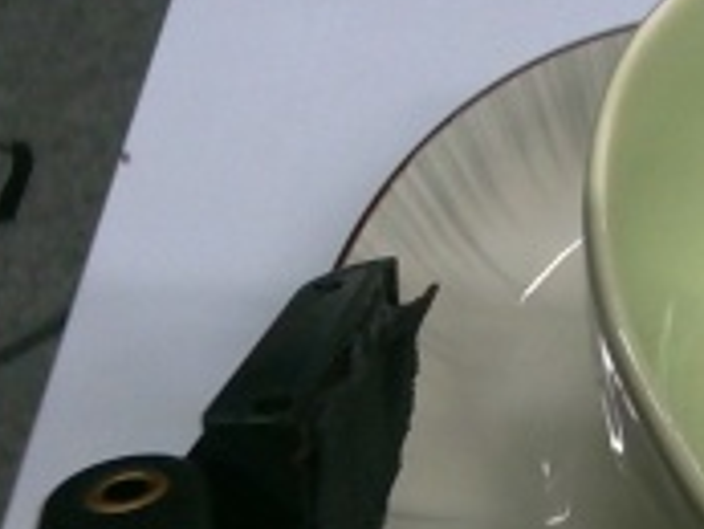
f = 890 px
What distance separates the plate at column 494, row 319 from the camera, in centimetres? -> 15.6 centimetres.
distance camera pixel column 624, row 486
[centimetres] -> 14.2 centimetres.
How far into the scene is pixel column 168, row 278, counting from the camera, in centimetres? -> 18.4 centimetres.
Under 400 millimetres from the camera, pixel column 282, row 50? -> Yes.
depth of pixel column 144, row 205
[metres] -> 0.194 metres.
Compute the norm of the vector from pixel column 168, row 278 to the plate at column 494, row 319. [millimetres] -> 66 millimetres.
